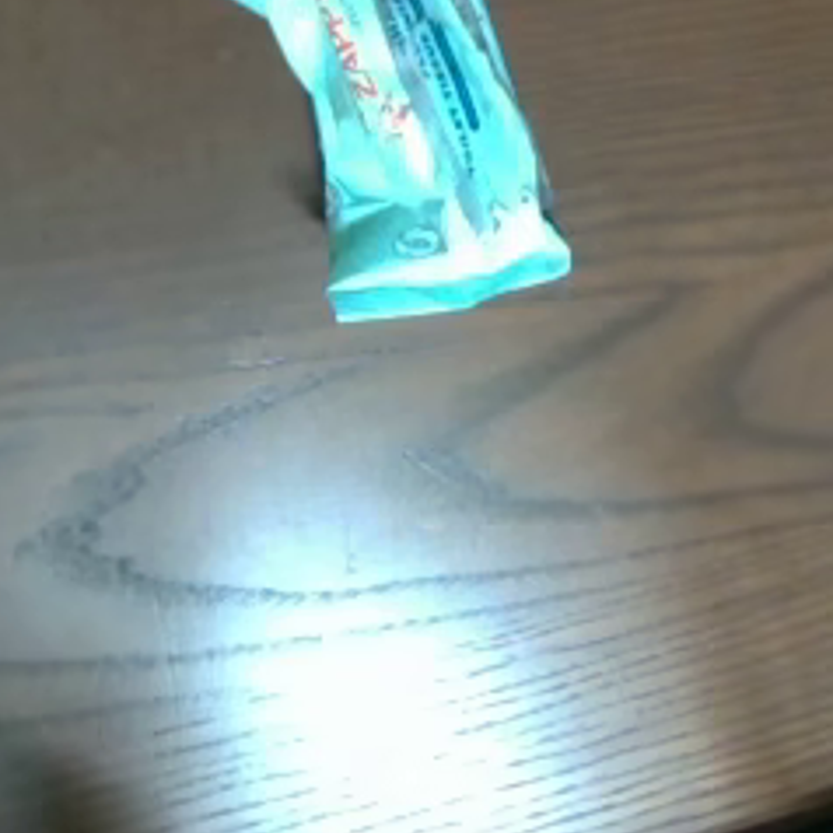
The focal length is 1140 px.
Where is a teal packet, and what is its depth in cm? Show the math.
Pixel: (369, 1)
Edges: (321, 130), (507, 68)
Apparent size = √((507 − 321)² + (130 − 68)²) = 196 px
Physical size ≈ 5.5 cm
Distance = focal length × physical size ÷ apparent size = 1140 × 5.5 ÷ 196 = 32.0 cm
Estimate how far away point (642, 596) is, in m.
0.387
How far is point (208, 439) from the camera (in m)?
0.343
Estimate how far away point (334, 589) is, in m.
0.359
